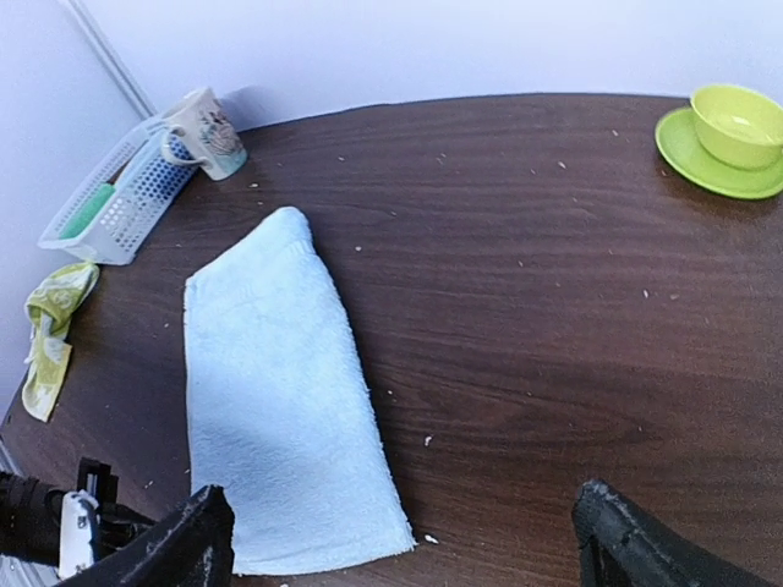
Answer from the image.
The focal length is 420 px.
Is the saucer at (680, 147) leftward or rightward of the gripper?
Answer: That's right.
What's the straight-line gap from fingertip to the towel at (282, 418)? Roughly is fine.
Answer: The fingertips are 24 cm from the towel at (282, 418).
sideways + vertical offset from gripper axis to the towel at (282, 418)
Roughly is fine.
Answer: To line the gripper up with the towel at (282, 418) in its own frame, it should move 9 cm left and 13 cm down.
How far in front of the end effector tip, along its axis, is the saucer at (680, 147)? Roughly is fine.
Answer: Approximately 31 cm.
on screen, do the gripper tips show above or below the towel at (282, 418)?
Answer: In the image, the gripper tips are below the towel at (282, 418).
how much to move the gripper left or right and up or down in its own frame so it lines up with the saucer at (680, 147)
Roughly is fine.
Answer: The in-plane displacement from the gripper axis to the saucer at (680, 147) amounts to 29 cm right and 9 cm up.
